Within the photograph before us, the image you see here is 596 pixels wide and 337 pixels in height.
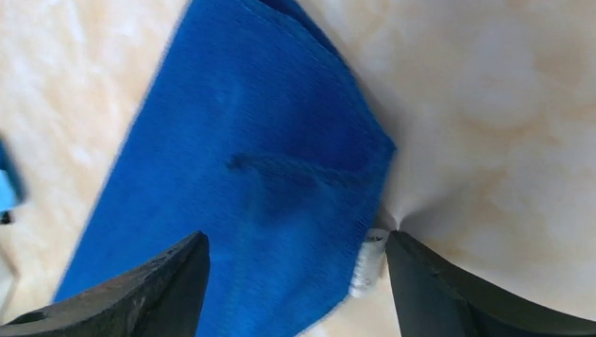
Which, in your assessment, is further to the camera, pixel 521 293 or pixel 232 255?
pixel 232 255

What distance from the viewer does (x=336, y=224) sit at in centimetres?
15.3

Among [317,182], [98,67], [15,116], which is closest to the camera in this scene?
[317,182]

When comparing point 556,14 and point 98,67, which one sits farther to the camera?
point 98,67

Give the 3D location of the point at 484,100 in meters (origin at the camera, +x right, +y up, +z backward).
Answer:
(0.054, 0.020, -0.117)

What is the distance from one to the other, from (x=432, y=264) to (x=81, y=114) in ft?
0.753

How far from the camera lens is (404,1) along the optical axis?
0.398ft

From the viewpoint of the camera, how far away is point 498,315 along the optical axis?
7.2cm

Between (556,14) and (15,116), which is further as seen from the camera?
(15,116)

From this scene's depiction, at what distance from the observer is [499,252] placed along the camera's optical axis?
12.8 centimetres

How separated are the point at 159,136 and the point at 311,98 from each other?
9.3 centimetres

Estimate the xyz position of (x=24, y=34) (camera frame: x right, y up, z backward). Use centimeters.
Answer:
(-17.1, 8.4, -26.2)

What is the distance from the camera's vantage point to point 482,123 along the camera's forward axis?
119 millimetres

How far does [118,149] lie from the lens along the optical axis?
24.1 cm

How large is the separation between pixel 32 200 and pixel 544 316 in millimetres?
384

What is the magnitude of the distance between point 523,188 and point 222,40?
0.119 metres

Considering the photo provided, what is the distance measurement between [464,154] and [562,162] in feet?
0.087

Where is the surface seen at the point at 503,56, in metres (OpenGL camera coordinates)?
(0.056, 0.031, -0.110)

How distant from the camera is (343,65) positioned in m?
0.138

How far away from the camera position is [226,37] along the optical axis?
160 millimetres

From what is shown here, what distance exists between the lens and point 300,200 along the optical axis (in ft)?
0.520

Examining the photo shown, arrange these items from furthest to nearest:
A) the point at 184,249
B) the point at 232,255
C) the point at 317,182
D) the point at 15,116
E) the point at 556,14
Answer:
the point at 15,116 → the point at 232,255 → the point at 317,182 → the point at 184,249 → the point at 556,14

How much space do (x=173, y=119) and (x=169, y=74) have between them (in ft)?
0.071
